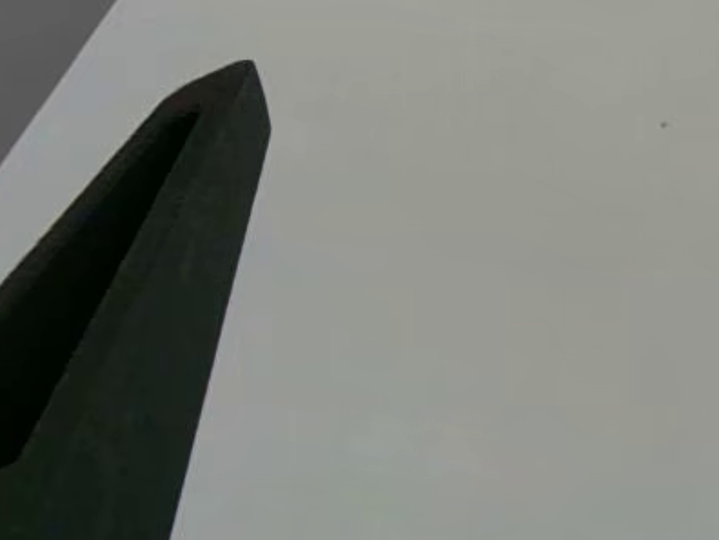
Q1. Say how much deeper the surface at (551, 364) sits than the surface at (28, 520).
A. 16.3 inches
B. 11.1 inches
A1. B.

Q2. need distance the surface at (422, 446) to the surface at (520, 364)
A. 0.9 inches
B. 1.6 inches
A2. B.

Q3. What is the true 3D distance from the surface at (28, 520) to the surface at (551, 364)?
A. 6.0 inches
B. 11.6 inches
A3. B.

Q4. How far away from the viewer does the surface at (131, 213) sit?
A. 4.0 inches
B. 7.2 inches
C. 13.0 inches
A4. A.

